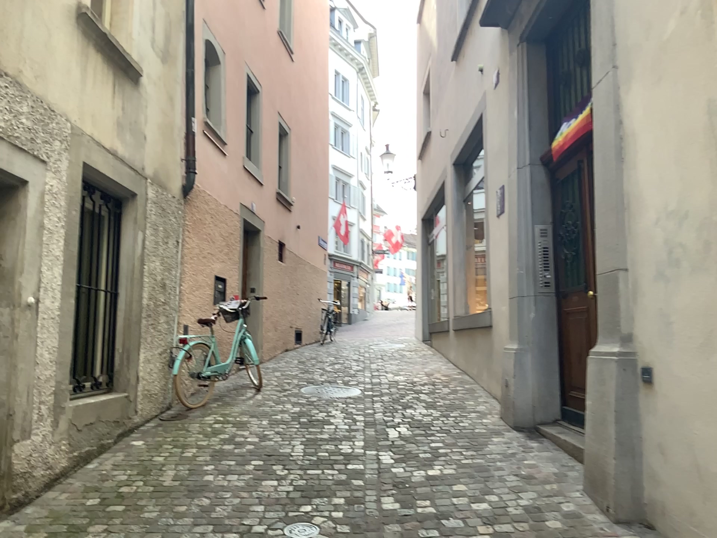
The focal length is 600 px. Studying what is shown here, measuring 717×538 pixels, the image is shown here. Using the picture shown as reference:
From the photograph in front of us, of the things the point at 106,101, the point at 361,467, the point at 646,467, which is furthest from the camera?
the point at 106,101

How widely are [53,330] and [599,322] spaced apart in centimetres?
336

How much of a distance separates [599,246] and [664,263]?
2.03 feet

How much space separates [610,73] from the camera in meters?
3.53

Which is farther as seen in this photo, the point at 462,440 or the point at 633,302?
the point at 462,440

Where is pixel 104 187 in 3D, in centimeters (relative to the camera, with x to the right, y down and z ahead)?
(-192, -63, 461)

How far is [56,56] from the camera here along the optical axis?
3770mm

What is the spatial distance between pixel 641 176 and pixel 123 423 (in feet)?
13.8

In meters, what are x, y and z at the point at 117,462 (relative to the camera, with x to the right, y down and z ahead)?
(-1.67, 1.37, 4.23)

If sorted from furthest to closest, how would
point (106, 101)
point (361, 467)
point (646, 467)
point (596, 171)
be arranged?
1. point (106, 101)
2. point (361, 467)
3. point (596, 171)
4. point (646, 467)

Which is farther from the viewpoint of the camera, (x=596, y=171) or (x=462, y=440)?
(x=462, y=440)

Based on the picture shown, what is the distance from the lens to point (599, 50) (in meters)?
3.70

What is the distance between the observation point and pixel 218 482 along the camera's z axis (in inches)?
151

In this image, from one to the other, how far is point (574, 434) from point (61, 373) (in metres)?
3.68

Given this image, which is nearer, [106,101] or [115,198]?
[106,101]

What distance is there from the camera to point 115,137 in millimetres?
4691

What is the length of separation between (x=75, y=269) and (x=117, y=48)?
181 cm

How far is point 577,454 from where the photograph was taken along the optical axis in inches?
166

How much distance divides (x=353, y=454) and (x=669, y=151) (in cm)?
292

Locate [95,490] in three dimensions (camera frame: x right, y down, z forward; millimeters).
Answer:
(-1582, 1358, 3668)

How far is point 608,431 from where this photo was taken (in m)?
3.18

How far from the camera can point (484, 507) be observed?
3.31 m

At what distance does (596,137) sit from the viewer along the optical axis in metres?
3.64
